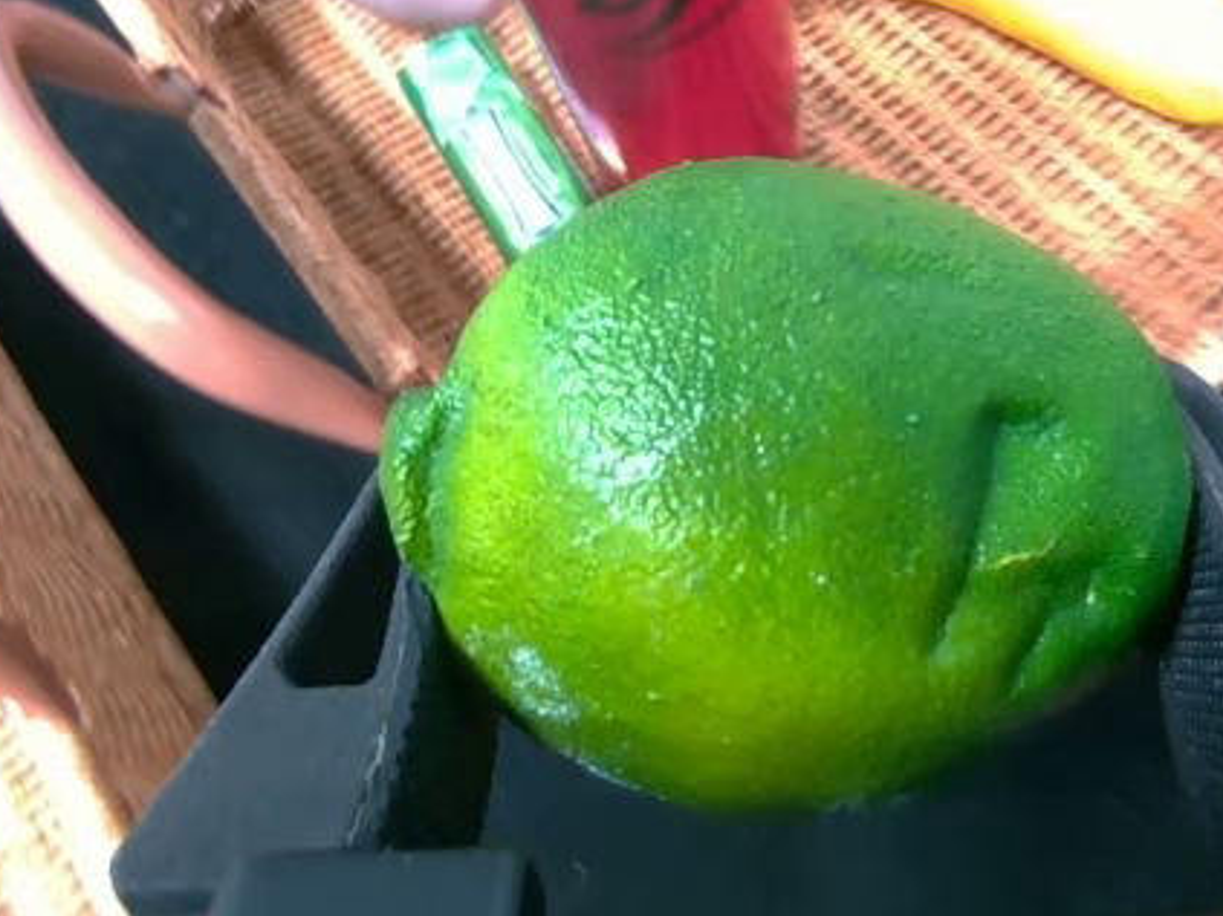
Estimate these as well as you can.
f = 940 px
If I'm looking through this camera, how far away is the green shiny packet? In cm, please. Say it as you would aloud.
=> Twenty-four centimetres
